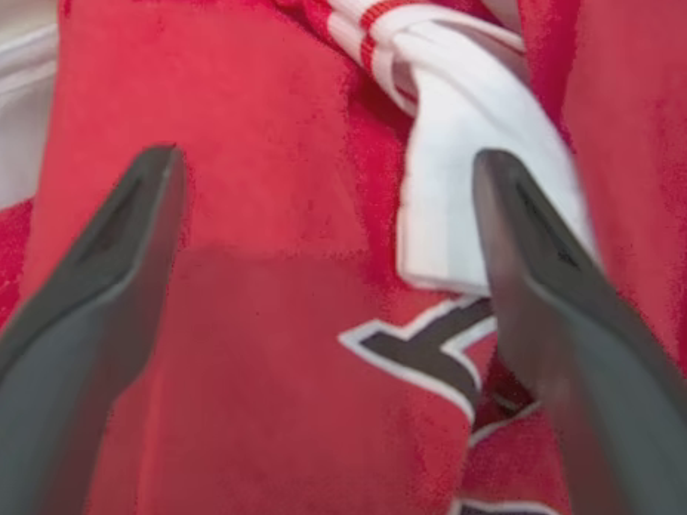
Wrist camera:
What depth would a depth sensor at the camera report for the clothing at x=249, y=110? 122 mm
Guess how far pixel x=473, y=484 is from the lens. 120 mm
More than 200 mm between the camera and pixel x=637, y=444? nope
